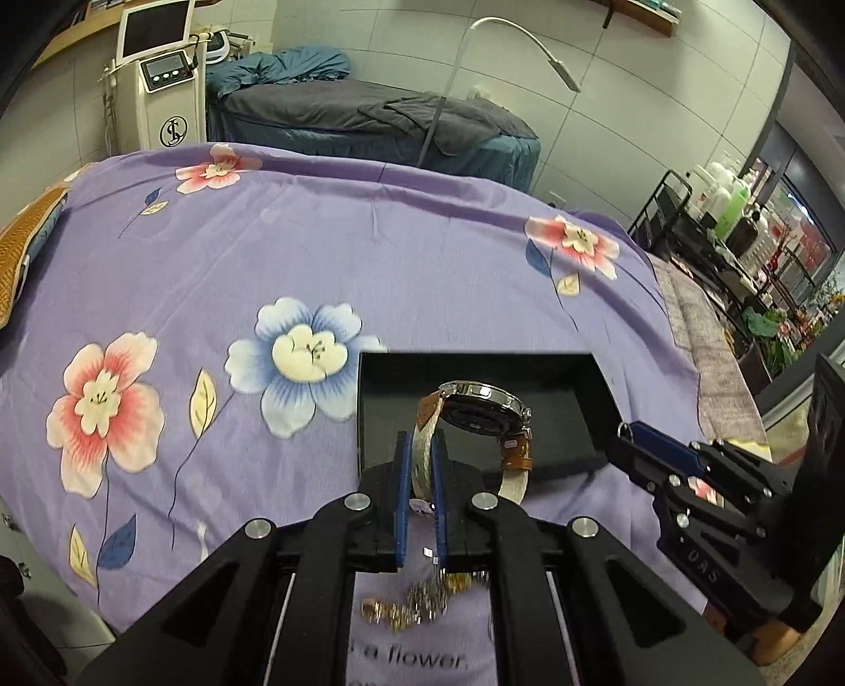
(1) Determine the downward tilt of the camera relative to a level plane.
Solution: 50 deg.
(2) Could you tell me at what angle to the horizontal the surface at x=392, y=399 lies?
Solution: 5 deg.
